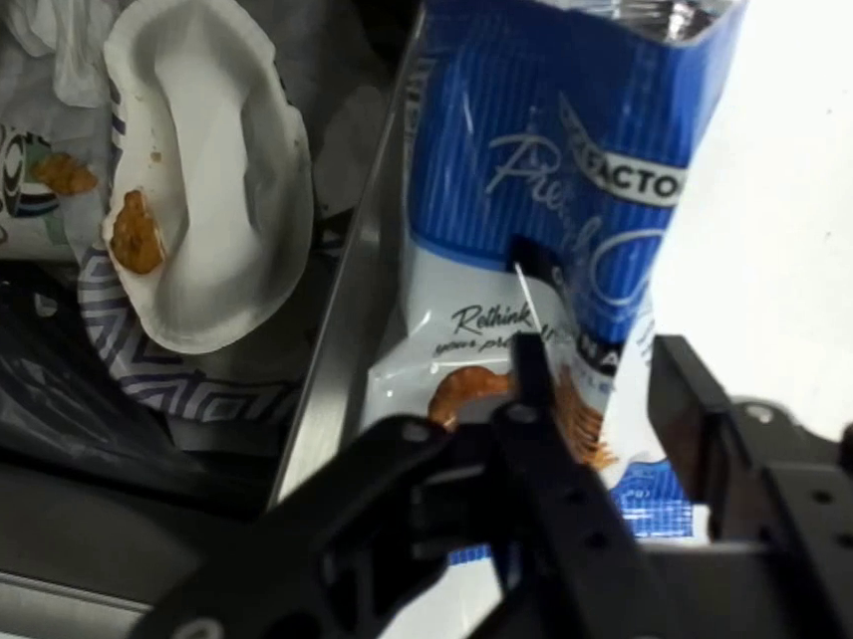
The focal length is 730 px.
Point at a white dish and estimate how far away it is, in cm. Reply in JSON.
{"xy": [208, 128], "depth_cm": 32.7}
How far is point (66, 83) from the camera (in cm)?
37.5
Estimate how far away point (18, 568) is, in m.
0.230
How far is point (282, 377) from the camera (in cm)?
43.5
